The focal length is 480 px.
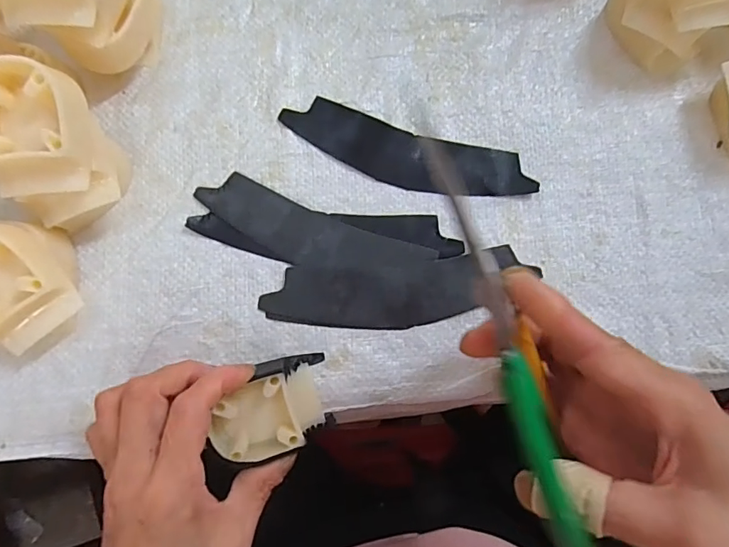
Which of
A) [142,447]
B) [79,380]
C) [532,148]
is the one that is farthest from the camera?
[532,148]

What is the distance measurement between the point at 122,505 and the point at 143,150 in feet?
0.627

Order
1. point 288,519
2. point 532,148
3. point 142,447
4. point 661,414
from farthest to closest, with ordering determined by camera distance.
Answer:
point 288,519 > point 532,148 > point 142,447 > point 661,414

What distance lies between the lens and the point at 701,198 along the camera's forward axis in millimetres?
297

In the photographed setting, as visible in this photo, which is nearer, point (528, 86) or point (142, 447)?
point (142, 447)

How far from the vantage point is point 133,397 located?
22.5 centimetres

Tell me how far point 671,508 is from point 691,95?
0.855ft

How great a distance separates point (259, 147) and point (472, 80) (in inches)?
5.44

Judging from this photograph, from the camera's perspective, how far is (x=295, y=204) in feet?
0.939

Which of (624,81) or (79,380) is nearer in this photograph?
(79,380)

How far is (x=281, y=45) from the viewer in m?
0.299

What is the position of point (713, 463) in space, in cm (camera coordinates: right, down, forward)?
(11.5, 6.3, 15.9)

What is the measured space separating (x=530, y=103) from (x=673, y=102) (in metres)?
0.091

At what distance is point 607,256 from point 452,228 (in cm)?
9.5

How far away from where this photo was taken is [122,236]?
0.279 m

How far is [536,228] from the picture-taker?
0.955ft

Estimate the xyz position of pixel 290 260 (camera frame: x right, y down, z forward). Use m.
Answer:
(-0.043, -0.008, 0.280)

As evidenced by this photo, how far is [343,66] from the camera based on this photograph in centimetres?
29.9

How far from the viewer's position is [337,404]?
10.84 inches

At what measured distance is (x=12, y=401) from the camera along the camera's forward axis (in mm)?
263

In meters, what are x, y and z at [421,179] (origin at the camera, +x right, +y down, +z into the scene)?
(0.035, -0.057, 0.293)

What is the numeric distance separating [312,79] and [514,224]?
151 millimetres

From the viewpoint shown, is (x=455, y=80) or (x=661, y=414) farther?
(x=455, y=80)
